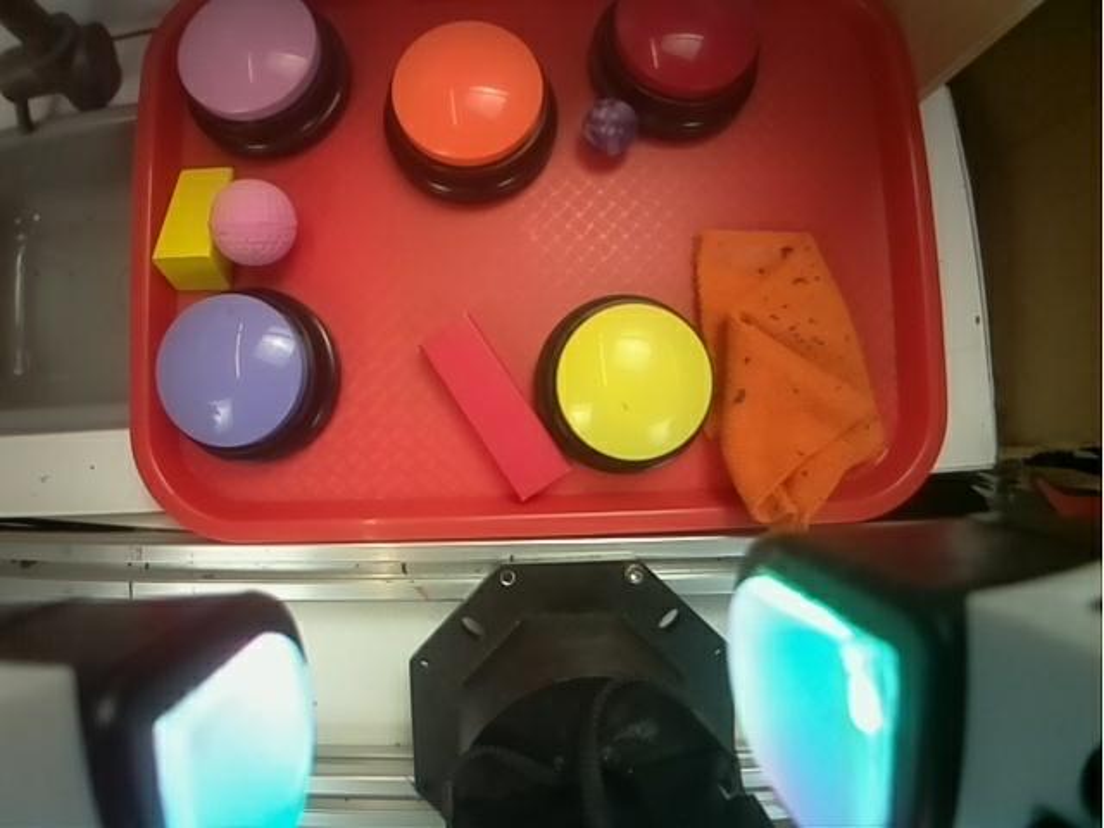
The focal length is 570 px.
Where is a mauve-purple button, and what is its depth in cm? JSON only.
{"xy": [252, 62], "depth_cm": 25.9}
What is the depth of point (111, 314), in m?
0.288
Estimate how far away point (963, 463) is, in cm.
30.3
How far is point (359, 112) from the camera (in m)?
0.294
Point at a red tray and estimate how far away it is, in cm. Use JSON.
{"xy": [345, 511], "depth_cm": 28.4}
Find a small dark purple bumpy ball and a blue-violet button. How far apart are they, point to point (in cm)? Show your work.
Small dark purple bumpy ball: pixel (611, 123), depth: about 27.3 cm
Blue-violet button: pixel (235, 366), depth: about 25.4 cm
Difference in the image plane: about 21.1 cm
Depth difference = 27.3 - 25.4 = 1.9 cm
Distance = sqrt(difference in the image plane^2 + depth difference^2) = sqrt(21.1^2 + 1.9^2) = 21.2 cm
